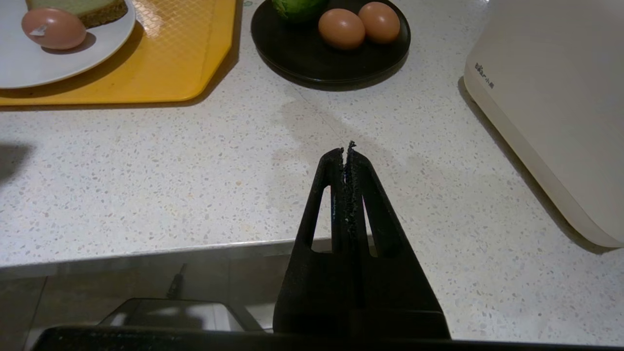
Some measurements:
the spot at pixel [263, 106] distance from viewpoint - 359mm
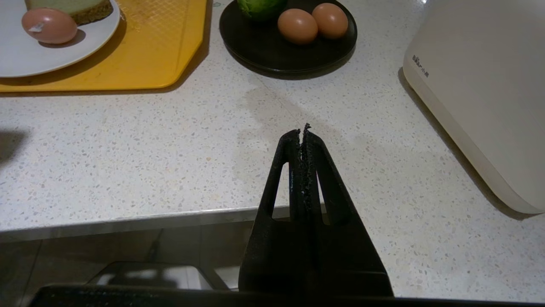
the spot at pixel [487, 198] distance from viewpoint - 311mm
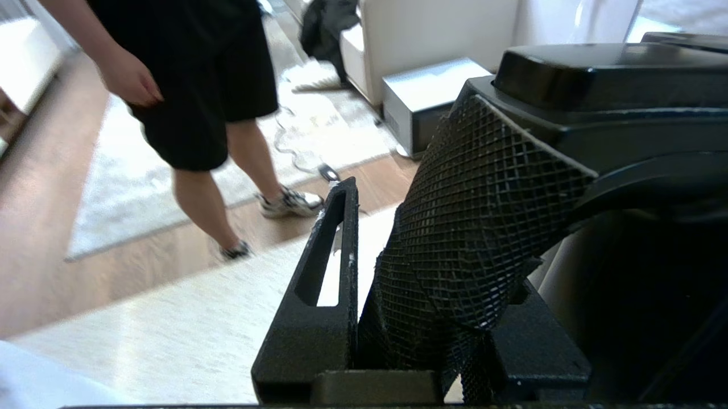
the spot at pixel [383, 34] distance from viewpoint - 1625mm
